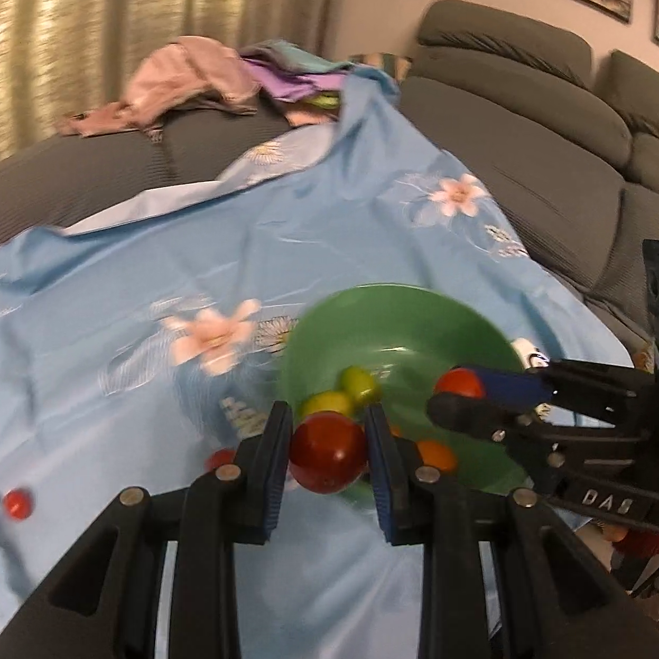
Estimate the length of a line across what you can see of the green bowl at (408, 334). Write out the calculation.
Actual span ≈ 13.2 cm
Opposite edges: (399, 427), (453, 299)
Apparent span = sqrt((453 - 399)^2 + (427 - 299)^2) = 139 px
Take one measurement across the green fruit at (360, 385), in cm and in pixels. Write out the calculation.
Actual span ≈ 2.8 cm
Opposite edges: (348, 395), (373, 376)
Apparent span = sqrt((373 - 348)^2 + (395 - 376)^2) = 31 px
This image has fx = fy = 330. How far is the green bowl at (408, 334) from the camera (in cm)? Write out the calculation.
Distance from the camera = focal length * actual span / apparent span = 330 * 13.2 / 139 = 31.3 cm
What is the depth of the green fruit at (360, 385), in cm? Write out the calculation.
Distance from the camera = focal length * actual span / apparent span = 330 * 2.8 / 31 = 29.8 cm
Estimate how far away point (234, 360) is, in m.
0.272
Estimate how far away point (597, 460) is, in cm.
8.5
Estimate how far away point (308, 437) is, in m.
0.107
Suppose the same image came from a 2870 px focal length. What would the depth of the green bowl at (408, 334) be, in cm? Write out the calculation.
Distance from the camera = focal length * actual span / apparent span = 2870 * 13.2 / 139 = 272.5 cm
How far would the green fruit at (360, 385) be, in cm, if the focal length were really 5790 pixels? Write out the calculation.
Distance from the camera = focal length * actual span / apparent span = 5790 * 2.8 / 31 = 523.0 cm
